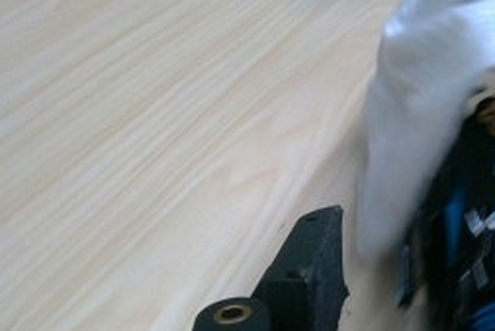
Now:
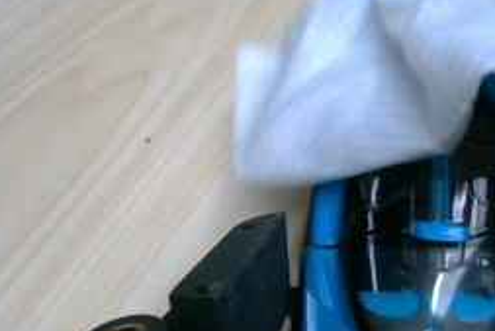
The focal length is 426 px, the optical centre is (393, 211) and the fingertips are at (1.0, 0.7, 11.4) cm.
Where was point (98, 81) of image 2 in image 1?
[241, 177]
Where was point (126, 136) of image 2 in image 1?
[265, 222]
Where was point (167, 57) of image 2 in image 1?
[288, 159]
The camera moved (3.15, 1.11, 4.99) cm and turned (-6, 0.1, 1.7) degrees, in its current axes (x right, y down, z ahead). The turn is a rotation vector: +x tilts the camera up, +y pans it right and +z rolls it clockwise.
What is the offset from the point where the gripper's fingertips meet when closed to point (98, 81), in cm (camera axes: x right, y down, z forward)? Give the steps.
Same point in image 1: (241, 177)
Lens distortion: small
Without the rotation = (241, 177) rotated by (6, -0.1, -1.7) degrees = (236, 136)
Shift in x = 236 - 98 = 138 px
Pixels from centre = 236 - 393 = -157 px
Depth = (focal length · move right - pixels from centre · move ahead) / shift = (426 · 3.15 - (-157) · 4.99) / 138 = (1341.9 - (-783.43)) / 138 = 2125.33 / 138 = 15.4 cm
Right of the camera ≈ -10.8 cm
Down from the camera ≈ -4.8 cm
Offset = (right, down, depth) - fingertips = (-10.8, -4.8, 15.4) - (1.0, 0.7, 11.4) = (-11.8, -5.5, 4.0) cm
Would closing now pinch that exact spot? no
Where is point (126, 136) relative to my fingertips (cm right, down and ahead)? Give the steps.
Same point in image 1: (265, 222)
Lens distortion: small
Without the rotation = (265, 222) rotated by (6, -0.1, -1.7) degrees = (264, 181)
Shift in x = 264 - 126 = 138 px
Pixels from centre = 264 - 393 = -129 px
Depth = (focal length · move right - pixels from centre · move ahead) / shift = (426 · 3.15 - (-129) · 4.99) / 138 = (1341.9 - (-643.71)) / 138 = 1985.61 / 138 = 14.4 cm
Right of the camera ≈ -9.2 cm
Down from the camera ≈ -2.6 cm
Offset = (right, down, depth) - fingertips = (-9.2, -2.6, 14.4) - (1.0, 0.7, 11.4) = (-10.2, -3.3, 3.0) cm
Would closing now pinch that exact spot? no
